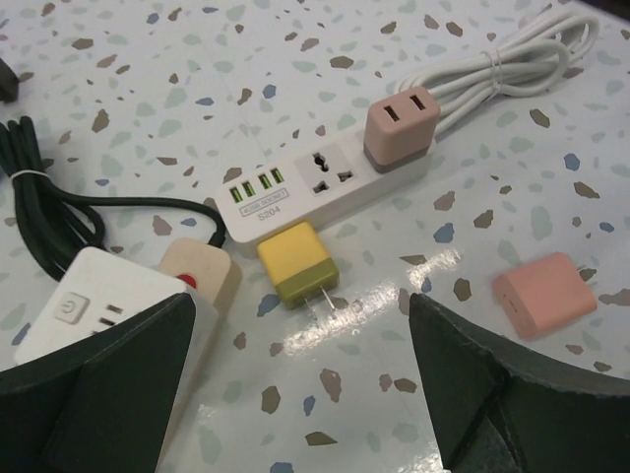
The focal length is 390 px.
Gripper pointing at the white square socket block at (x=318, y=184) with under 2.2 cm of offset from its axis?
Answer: no
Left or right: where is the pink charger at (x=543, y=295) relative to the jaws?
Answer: Pretty sure it's right.
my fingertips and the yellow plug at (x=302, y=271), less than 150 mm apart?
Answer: yes
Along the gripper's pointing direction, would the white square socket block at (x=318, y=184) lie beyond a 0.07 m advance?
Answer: yes
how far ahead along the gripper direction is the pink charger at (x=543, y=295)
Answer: Roughly 4.7 cm ahead of the tips.
